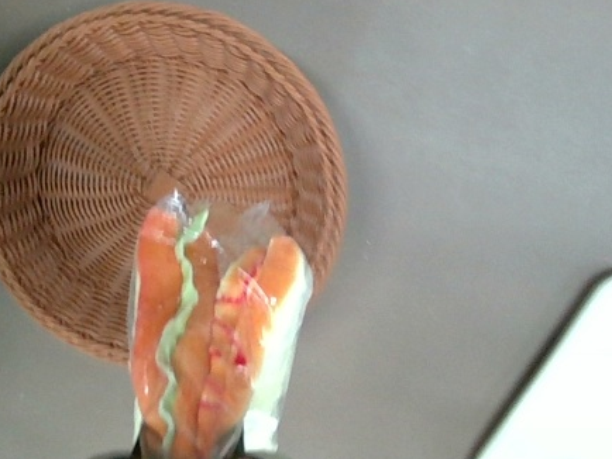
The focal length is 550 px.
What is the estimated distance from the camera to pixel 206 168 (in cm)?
44.9

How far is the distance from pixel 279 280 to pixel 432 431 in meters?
0.461

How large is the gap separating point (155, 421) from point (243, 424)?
0.068 feet

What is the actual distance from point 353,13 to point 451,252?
225 mm

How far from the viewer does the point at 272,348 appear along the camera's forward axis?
0.143 m

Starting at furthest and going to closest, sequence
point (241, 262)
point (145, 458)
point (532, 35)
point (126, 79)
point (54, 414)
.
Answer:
point (54, 414)
point (532, 35)
point (126, 79)
point (241, 262)
point (145, 458)

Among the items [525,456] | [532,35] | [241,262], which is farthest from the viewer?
[525,456]

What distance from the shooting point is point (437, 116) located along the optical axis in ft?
1.533

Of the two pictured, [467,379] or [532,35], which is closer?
[532,35]

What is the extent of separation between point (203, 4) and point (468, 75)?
0.737 feet

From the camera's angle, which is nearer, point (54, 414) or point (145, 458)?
point (145, 458)

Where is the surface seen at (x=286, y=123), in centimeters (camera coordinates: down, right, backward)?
(-8.5, -1.6, -43.3)

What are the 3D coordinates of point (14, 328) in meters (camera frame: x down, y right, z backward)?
(0.093, -0.272, -0.494)

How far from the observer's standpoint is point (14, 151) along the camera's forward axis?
16.53 inches

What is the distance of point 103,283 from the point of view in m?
0.475

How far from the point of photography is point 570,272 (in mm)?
516

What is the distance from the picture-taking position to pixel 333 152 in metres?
0.412

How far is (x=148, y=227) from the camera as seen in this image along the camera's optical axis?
17.1 centimetres

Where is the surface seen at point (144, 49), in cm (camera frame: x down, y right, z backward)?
(-14.1, -12.7, -41.7)

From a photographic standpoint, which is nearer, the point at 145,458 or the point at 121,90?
the point at 145,458

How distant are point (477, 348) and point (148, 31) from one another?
40.4cm

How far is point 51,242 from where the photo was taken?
460 millimetres

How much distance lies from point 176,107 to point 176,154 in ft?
0.124
